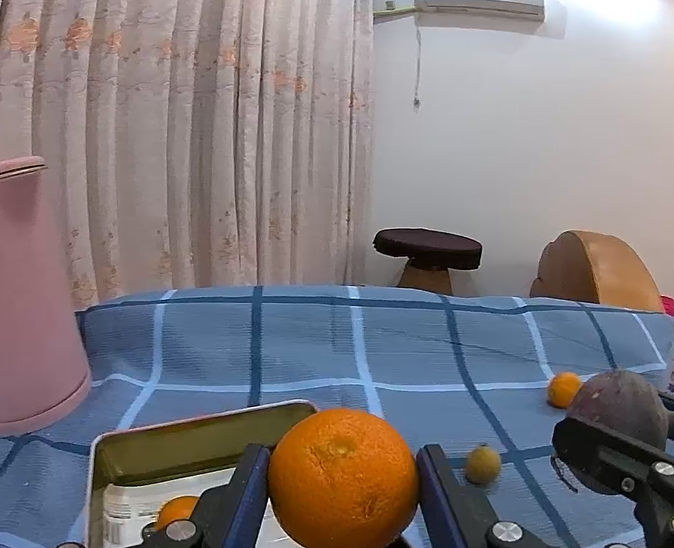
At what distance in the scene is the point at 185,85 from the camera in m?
1.17

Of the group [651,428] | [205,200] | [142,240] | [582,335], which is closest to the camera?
[651,428]

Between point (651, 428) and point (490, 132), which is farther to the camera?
point (490, 132)

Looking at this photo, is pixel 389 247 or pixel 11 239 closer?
pixel 11 239

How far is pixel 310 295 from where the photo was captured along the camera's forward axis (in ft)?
1.40

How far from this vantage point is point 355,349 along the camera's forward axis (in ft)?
1.29

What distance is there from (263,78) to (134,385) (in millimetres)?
1502

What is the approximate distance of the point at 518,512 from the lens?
20.9 centimetres

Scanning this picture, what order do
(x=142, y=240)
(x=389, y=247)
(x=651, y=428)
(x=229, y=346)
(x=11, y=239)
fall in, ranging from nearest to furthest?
(x=651, y=428), (x=11, y=239), (x=229, y=346), (x=142, y=240), (x=389, y=247)

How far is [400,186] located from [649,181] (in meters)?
1.71

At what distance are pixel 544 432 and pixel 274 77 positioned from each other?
169.5 centimetres

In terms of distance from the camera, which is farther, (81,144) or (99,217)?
(99,217)

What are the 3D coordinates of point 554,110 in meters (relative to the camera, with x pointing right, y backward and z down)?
(1.348, -2.123, -1.115)

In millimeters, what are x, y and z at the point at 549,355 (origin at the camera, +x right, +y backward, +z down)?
(246, -405, 84)

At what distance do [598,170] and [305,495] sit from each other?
2.71 metres

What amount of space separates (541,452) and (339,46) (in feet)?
7.52

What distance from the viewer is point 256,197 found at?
5.323 feet

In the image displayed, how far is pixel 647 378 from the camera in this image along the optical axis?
376mm

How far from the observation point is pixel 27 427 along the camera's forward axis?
0.811 feet

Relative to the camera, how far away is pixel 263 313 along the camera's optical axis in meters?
0.41

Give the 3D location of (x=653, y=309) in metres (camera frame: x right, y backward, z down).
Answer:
(1.072, -1.037, 0.057)

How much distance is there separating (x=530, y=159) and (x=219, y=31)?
1950 mm

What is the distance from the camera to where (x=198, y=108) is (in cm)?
126.7
